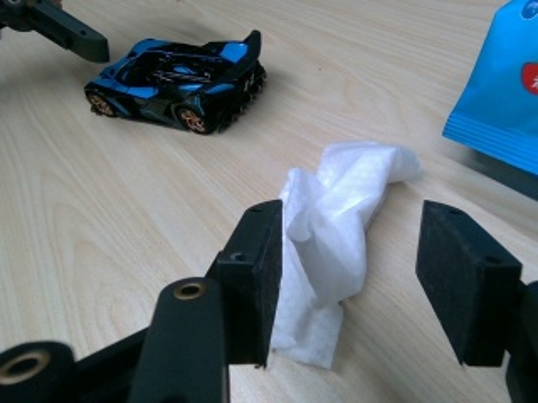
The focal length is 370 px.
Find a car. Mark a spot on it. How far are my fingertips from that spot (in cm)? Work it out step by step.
Where the fingertips would meet: pixel (344, 222), depth ≈ 11.2 cm
Car: pixel (180, 86), depth ≈ 22.4 cm
Forward = object depth − fingertip depth = 22.4 − 11.2 = 11.2 cm
Right of the fingertips ≈ -9.2 cm
Down from the fingertips ≈ -7.7 cm
Straight-line distance = √(forward² + right² + down²) = √(11.2² + (-9.2)² + (-7.7)²) = 16.4 cm
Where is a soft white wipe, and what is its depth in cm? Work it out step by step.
Pixel: (332, 198)
Edge pixels: (273, 348), (368, 141)
Size in the image = √((368 − 273)² + (348 − 141)²) = 228 px
True size ≈ 9.7 cm
Depth = focal length × true size / size in the image = 370 × 9.7 / 228 = 15.7 cm
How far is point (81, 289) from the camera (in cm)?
17.6
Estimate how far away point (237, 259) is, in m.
0.071
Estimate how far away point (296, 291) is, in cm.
14.0
